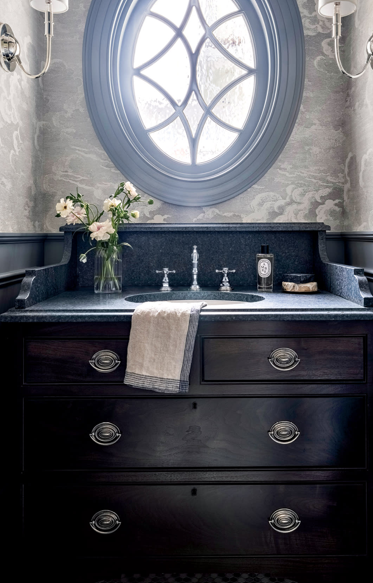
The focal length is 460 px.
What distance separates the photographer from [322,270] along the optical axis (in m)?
1.79

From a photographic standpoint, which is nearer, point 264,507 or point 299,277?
point 264,507

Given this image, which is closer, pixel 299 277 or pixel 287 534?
pixel 287 534

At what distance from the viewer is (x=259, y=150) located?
6.24ft

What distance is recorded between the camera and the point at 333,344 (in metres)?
1.28

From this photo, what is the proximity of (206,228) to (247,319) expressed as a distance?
670 mm

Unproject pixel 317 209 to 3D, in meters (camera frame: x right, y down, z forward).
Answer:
(0.56, -0.35, 1.92)

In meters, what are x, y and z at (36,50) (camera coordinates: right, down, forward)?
(-0.61, -0.99, 1.81)

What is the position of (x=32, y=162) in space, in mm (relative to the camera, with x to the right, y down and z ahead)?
(-609, -513, 1786)

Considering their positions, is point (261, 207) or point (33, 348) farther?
point (261, 207)

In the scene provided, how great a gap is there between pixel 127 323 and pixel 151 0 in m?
1.53

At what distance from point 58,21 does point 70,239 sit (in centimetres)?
94

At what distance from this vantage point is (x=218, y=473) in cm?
131

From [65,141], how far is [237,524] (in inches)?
61.5

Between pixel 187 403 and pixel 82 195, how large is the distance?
3.44 feet

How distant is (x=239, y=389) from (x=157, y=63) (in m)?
1.51

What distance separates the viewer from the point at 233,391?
4.25 ft

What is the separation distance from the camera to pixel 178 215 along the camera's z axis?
6.32ft

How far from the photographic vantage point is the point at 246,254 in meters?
1.89

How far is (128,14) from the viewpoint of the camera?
1.91 meters

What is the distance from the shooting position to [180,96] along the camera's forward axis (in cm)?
201
